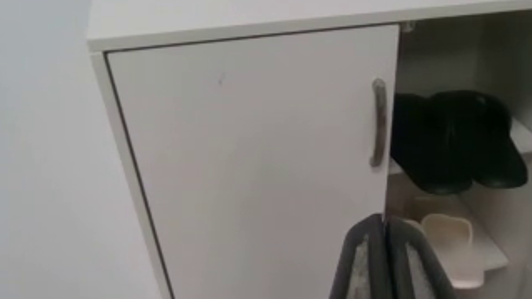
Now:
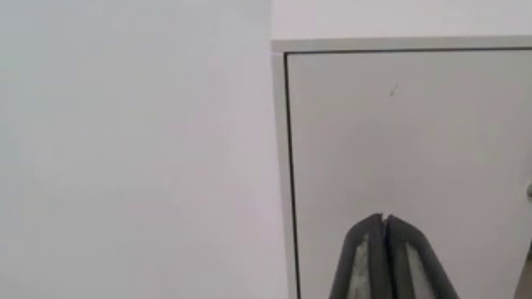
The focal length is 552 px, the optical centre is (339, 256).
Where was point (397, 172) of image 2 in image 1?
[242, 159]
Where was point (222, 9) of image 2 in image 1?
[54, 17]
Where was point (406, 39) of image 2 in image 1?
[222, 29]
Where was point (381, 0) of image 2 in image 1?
out of view
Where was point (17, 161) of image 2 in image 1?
out of view
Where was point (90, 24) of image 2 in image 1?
out of view
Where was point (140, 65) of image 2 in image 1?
out of view
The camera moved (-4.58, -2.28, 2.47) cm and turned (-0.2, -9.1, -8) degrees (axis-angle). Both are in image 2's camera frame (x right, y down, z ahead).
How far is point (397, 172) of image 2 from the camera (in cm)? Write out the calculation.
In image 1: (242, 159)
Lens distortion: small
Corrected for the turn = (242, 159) rotated by (0.2, 9.1, 8) degrees = (345, 152)
Parallax in x = 345 - 397 = -52 px
Pixels from centre = 345 - 339 = 6 px
Depth = (focal length * move right - pixels from centre * move ahead) / parallax = (552 * (-4.58) - 6 * 2.47) / (-52) = (-2528.16 - 14.82) / (-52) = -2542.98 / (-52) = 48.9 cm
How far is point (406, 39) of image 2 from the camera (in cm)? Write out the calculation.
In image 1: (222, 29)
Lens distortion: small
Corrected for the turn = (222, 29) rotated by (0.2, 9.1, 8) degrees = (343, 23)
Parallax in x = 343 - 406 = -63 px
Pixels from centre = 343 - 339 = 4 px
Depth = (focal length * move right - pixels from centre * move ahead) / parallax = (552 * (-4.58) - 4 * 2.47) / (-63) = (-2528.16 - 9.88) / (-63) = -2538.04 / (-63) = 40.3 cm
